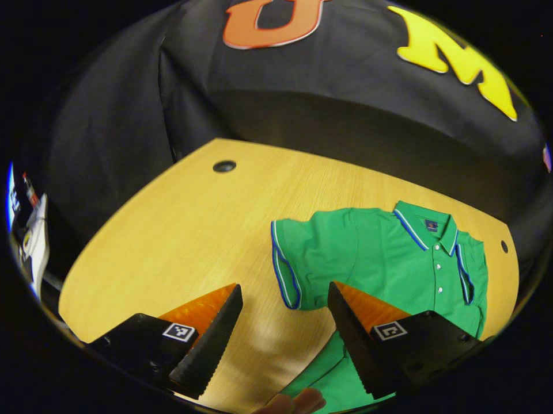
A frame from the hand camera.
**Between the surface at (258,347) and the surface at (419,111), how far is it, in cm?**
Just about 47.6 centimeters.

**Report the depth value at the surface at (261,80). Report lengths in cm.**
It's roughly 31.1 centimeters from the lens.

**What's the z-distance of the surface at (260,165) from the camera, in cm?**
Roughly 37.7 centimeters.

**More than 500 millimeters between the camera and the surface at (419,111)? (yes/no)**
no

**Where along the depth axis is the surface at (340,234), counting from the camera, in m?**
About 0.245 meters from the camera.

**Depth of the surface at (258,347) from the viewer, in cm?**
The depth is 13.7 centimeters.

